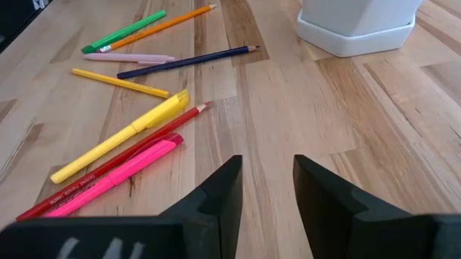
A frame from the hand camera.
Right or left: which way would the thin red pencil near (55, 199) need to move to be horizontally centred in the frame? Answer: right
To get to the bright pink pen near (172, 140), must the thin red pencil near (55, 199) move right or left in the picture? Answer: right
Imagine someone sliding the dark pencil near (237, 51) over to the thin red pencil near (55, 199). Right or left, in the image? Answer: left
Which vertical direction in the frame moves the gripper away from the thin red pencil near (55, 199)? Answer: up
If the dark pencil near (237, 51) stays put, does the thin red pencil near (55, 199) need a nudge closer to the camera or farther from the camera to meet it? Answer: farther
